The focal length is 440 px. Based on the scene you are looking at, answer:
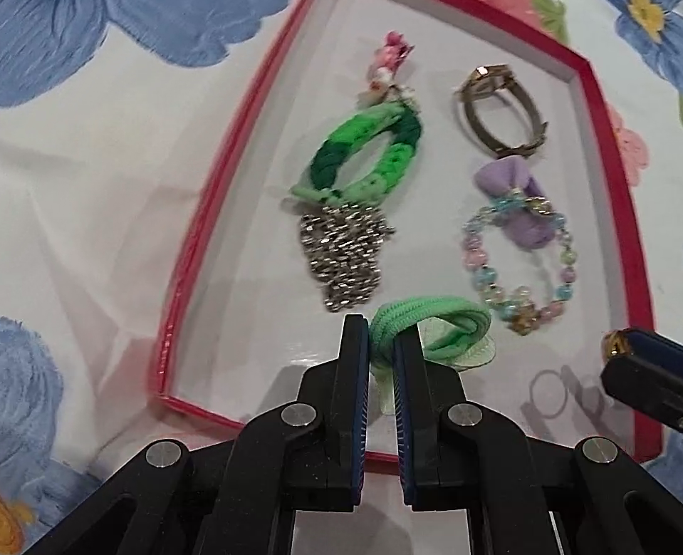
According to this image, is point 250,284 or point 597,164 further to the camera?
point 597,164

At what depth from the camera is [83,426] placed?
10.1cm

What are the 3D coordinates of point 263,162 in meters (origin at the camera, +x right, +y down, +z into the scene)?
(-0.034, -0.048, 0.181)

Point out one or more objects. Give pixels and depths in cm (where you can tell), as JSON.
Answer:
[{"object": "soft green hair tie", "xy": [441, 323]}, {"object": "red tray", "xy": [612, 149], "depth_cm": 23.7}]

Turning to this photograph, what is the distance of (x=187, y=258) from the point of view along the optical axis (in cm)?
13.1

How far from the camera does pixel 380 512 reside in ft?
0.445

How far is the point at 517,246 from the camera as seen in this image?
0.693 ft

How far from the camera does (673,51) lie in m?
0.400

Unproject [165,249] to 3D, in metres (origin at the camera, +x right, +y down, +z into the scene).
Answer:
(-0.066, -0.009, 0.156)

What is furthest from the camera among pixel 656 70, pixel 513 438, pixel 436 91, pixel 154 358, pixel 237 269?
pixel 656 70

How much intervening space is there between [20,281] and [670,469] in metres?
0.321

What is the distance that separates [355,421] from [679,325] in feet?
0.911

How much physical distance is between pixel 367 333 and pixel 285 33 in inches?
5.92

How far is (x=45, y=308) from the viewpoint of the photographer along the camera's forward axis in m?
0.115

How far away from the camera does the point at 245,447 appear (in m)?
0.075

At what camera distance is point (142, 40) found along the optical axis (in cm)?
17.6

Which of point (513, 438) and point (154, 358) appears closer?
point (513, 438)

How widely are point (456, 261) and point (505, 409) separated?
0.071m
